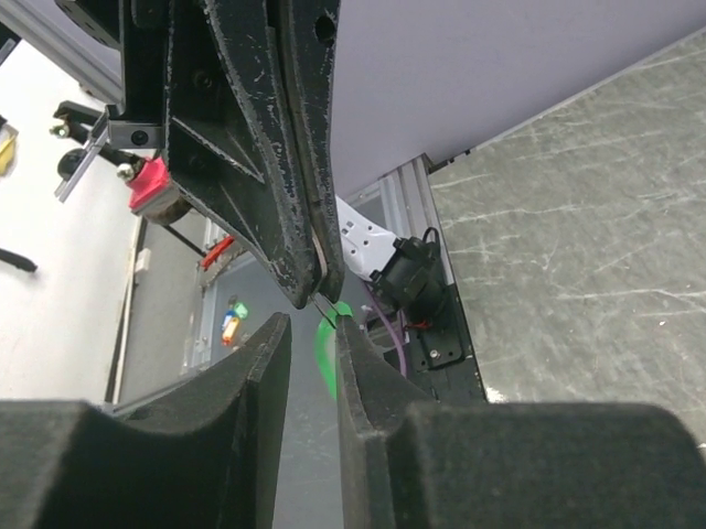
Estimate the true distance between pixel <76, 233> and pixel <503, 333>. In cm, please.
279.0 cm

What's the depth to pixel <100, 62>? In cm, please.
65.0 cm

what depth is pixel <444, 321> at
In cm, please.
67.4 cm

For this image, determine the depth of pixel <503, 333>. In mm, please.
622 mm

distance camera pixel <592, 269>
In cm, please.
59.8 cm

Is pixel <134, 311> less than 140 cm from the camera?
nope

